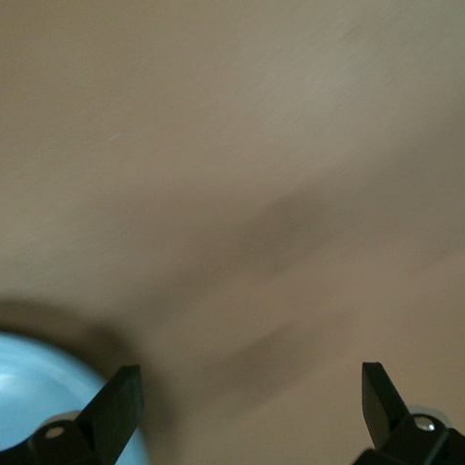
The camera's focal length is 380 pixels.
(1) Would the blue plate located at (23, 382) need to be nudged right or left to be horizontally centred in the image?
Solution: right
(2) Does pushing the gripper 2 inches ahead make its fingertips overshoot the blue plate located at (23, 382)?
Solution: no
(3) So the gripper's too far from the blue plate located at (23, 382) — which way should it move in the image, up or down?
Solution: down
